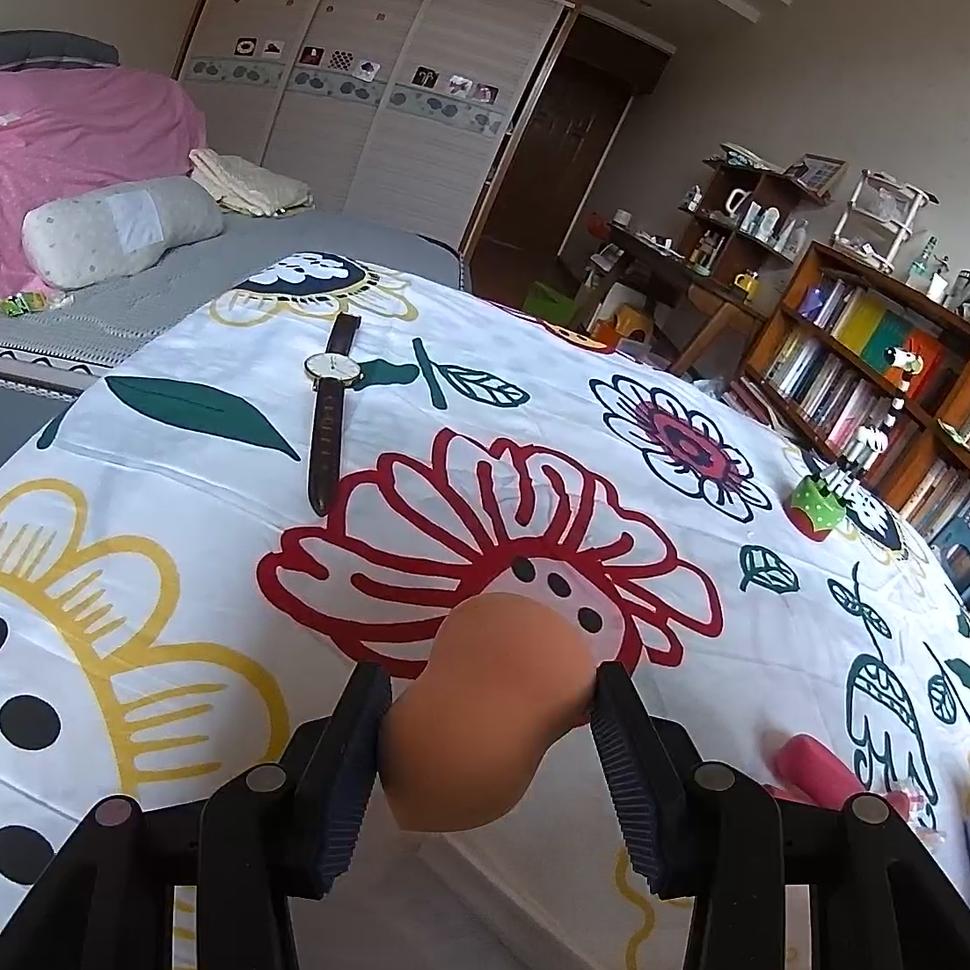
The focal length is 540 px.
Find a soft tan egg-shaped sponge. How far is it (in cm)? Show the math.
Position in the image: (483, 706)
Edge pixels: (416, 679), (544, 759)
Apparent span = sqrt((544 - 416)^2 + (759 - 679)^2) = 151 px
Real span ≈ 3.1 cm
Distance = focal length * real span / apparent span = 540 * 3.1 / 151 = 11.1 cm
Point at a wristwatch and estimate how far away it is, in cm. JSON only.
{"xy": [331, 412], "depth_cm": 22.5}
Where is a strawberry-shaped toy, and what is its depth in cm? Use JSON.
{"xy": [819, 506], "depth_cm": 35.1}
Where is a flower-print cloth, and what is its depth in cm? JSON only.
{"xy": [140, 477], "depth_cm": 17.8}
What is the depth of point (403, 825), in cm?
10.0
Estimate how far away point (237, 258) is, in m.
1.201
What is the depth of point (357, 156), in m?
2.669
